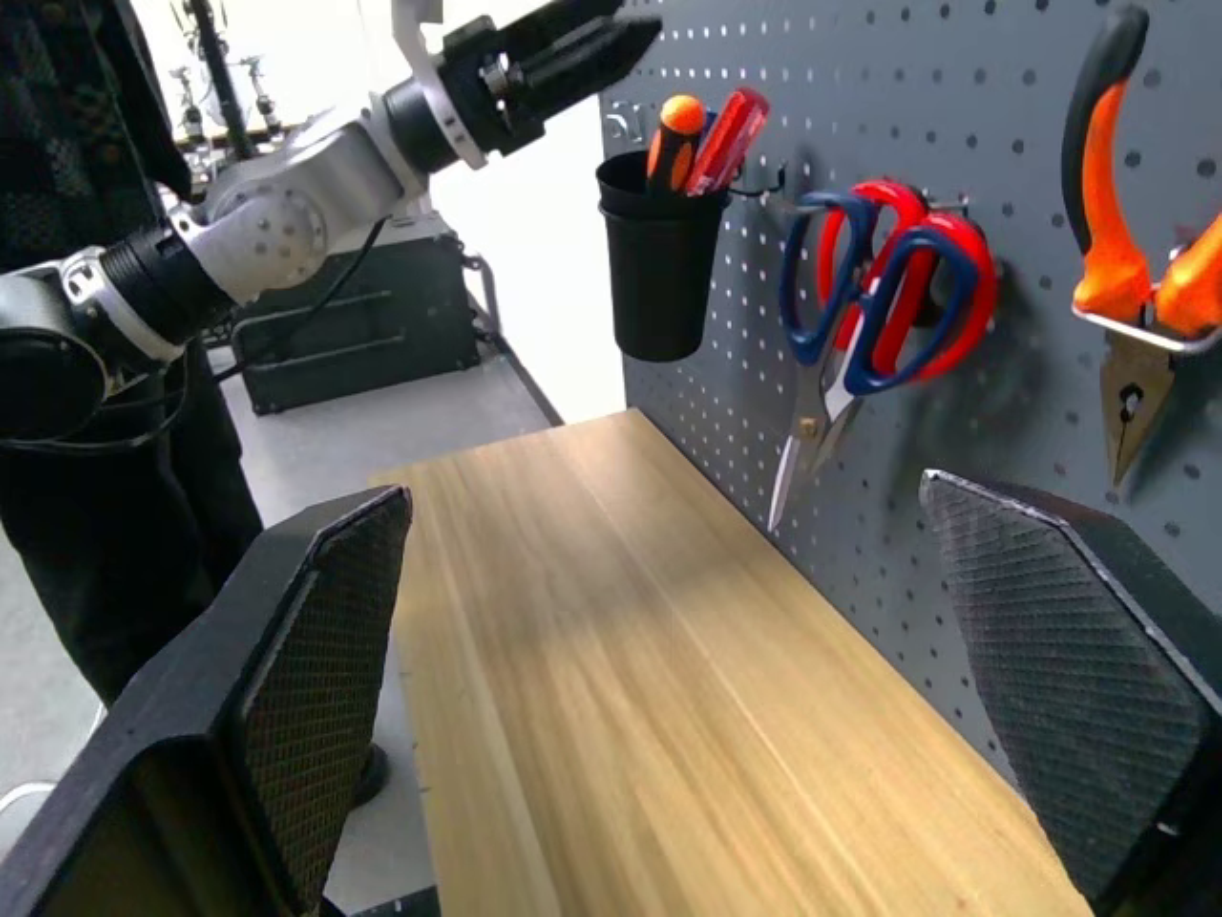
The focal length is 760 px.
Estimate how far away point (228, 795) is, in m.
0.060
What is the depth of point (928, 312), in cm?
32.9
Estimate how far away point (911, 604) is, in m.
0.431
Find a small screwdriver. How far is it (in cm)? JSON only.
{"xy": [676, 142], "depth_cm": 40.7}
